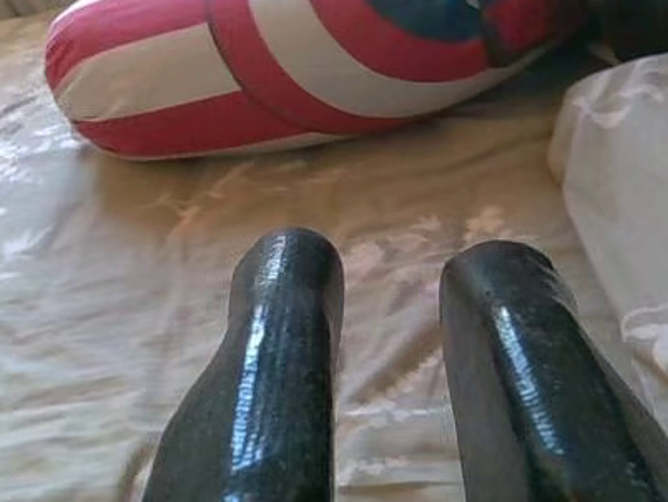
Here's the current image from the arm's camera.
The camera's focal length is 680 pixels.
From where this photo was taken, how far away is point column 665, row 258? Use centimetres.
37.9
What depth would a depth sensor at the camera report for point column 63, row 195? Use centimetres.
76.9
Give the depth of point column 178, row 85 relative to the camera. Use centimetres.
66.3
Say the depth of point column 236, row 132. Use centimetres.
69.0
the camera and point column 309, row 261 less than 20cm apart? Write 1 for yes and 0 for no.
1
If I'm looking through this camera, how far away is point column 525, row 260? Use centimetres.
8.8
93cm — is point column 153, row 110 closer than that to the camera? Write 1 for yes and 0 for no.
1
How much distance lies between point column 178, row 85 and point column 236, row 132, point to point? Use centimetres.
7.4
